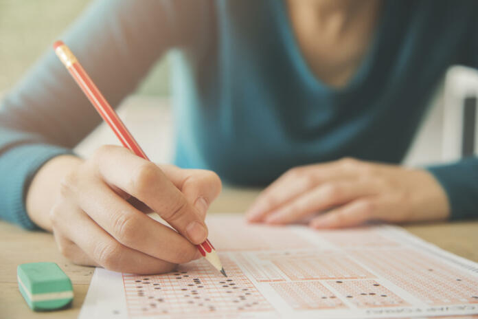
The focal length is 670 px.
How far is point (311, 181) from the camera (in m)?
0.575
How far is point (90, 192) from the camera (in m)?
0.389
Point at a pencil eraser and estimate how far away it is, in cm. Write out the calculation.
Location: (44, 285)
Edges: (16, 269), (71, 301)
Size in pixels = √((71 - 16)² + (301 - 269)²) = 64 px
Real size ≈ 3.2 cm
Distance = focal length × real size / size in pixels = 670 × 3.2 / 64 = 33.5 cm
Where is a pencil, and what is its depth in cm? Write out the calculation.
Location: (117, 125)
Edges: (55, 42), (226, 276)
Size in pixels = √((226 - 55)² + (276 - 42)²) = 290 px
Real size ≈ 17.8 cm
Distance = focal length × real size / size in pixels = 670 × 17.8 / 290 = 41.1 cm
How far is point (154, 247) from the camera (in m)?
0.381
